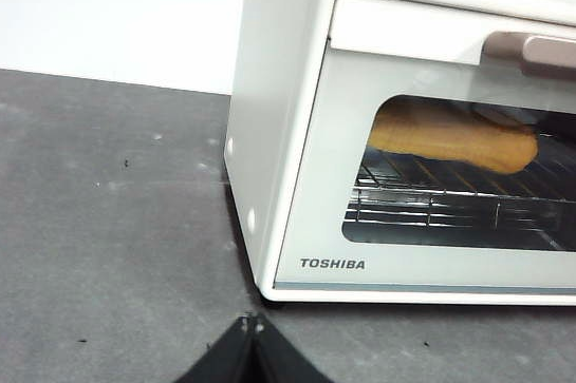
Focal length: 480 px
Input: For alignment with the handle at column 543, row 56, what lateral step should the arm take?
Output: Right 12.2 cm.
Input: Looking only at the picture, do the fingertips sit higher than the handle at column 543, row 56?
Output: No.
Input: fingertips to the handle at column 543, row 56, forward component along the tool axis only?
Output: Approximately 11.2 cm.
